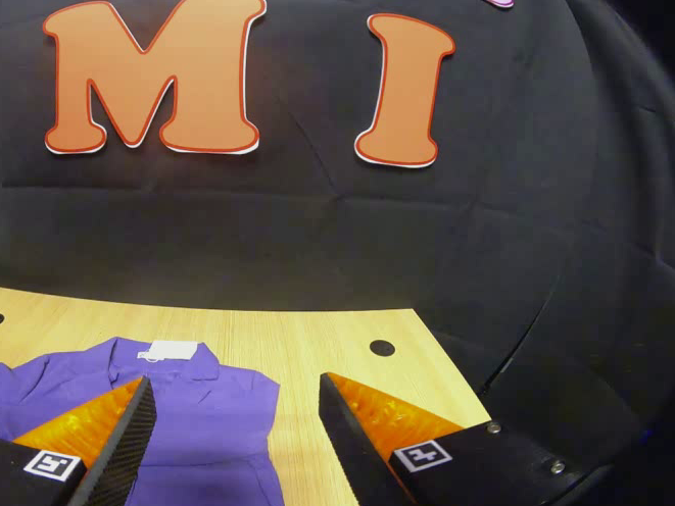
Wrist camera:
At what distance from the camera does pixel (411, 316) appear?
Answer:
Approximately 32.2 in.
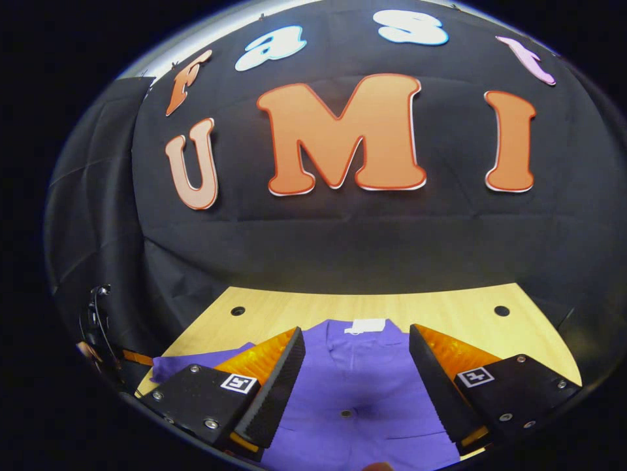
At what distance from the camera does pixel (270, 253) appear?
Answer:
Approximately 25.1 in.
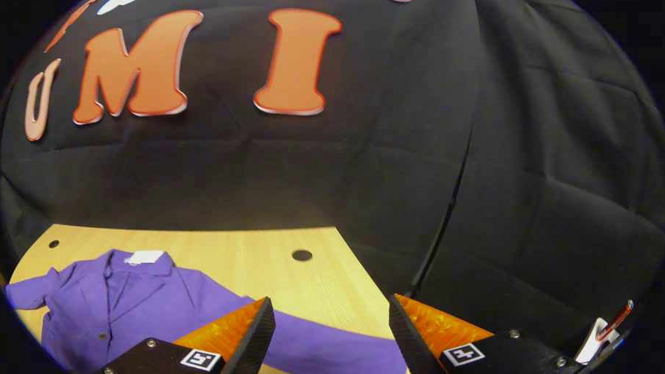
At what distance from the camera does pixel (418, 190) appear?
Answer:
Approximately 27.7 in.
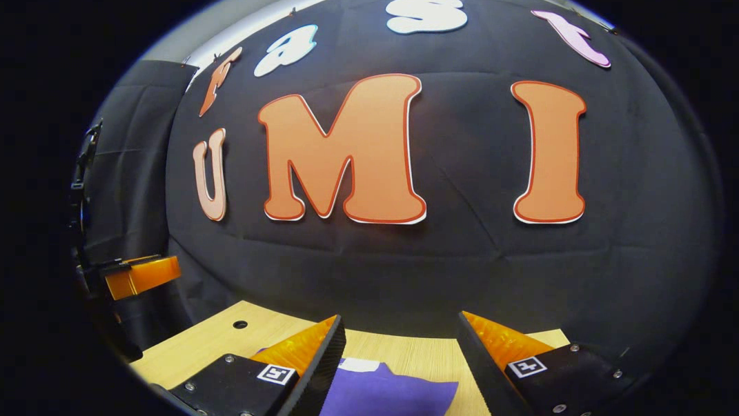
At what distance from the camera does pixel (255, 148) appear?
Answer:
Approximately 17.8 in.
